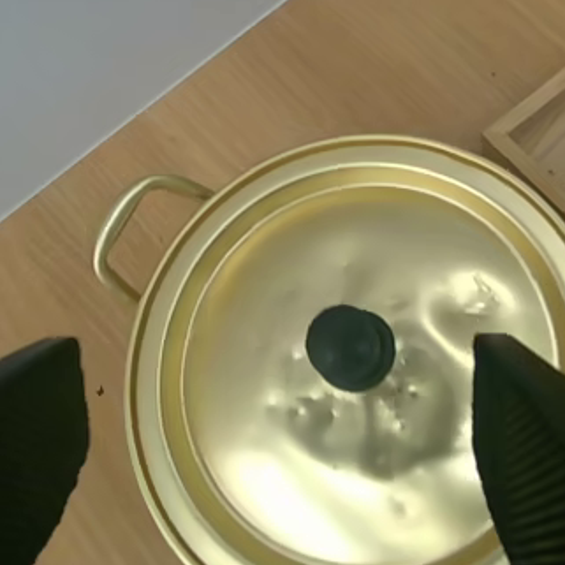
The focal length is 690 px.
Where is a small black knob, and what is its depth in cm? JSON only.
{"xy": [351, 347], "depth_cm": 20.8}
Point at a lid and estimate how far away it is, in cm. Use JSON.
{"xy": [335, 444], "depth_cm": 22.5}
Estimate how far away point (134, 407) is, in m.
0.24
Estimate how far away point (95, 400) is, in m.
0.33
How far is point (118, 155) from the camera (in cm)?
37.5
